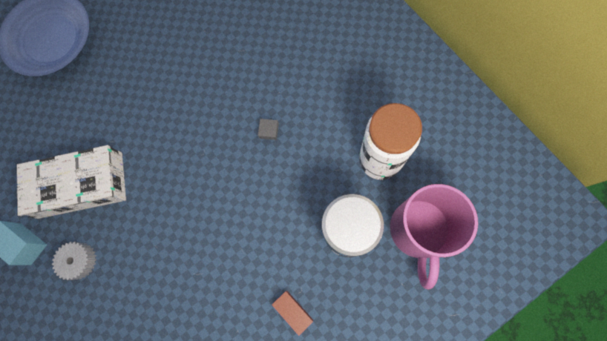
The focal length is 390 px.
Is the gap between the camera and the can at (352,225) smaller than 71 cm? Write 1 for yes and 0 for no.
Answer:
1
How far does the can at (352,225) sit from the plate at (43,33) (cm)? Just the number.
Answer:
59.9
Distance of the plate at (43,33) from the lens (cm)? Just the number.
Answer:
64.3
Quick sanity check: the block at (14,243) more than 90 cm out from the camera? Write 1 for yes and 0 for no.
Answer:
0
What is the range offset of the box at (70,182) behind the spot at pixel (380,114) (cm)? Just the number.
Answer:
11.3
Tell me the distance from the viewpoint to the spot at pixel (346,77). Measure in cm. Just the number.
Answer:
59.2
